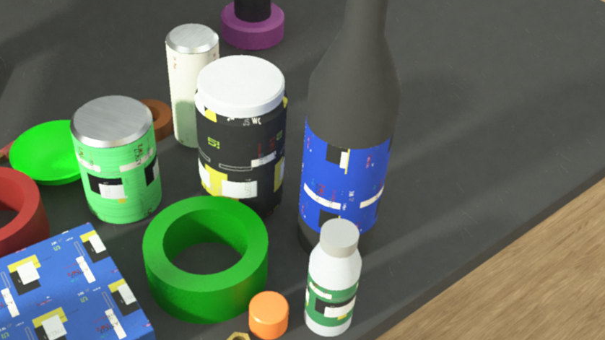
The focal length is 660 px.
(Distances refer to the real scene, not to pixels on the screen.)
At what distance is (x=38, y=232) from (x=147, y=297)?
0.121 m

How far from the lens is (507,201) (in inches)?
28.16

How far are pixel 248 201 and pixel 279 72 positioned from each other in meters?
0.130

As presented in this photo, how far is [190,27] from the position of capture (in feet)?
2.232

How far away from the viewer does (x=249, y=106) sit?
1.855 ft

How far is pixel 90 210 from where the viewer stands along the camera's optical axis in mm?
664

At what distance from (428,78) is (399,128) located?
11.5 centimetres

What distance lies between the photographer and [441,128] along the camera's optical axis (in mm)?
797

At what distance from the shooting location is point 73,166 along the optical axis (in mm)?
709

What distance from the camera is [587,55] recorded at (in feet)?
3.056

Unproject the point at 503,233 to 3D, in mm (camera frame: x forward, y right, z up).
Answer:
(681, 206, -65)

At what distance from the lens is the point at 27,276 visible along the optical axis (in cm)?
55.9

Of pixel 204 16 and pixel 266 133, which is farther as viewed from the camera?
pixel 204 16

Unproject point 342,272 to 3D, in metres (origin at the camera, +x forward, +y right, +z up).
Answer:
(0.524, 0.032, -0.081)

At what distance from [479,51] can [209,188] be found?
47.4cm

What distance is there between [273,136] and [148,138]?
11.7 cm

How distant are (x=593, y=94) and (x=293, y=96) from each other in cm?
39.3

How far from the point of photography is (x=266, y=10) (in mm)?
877

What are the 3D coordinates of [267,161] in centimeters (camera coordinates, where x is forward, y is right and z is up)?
(61.5, -3.3, 0.8)
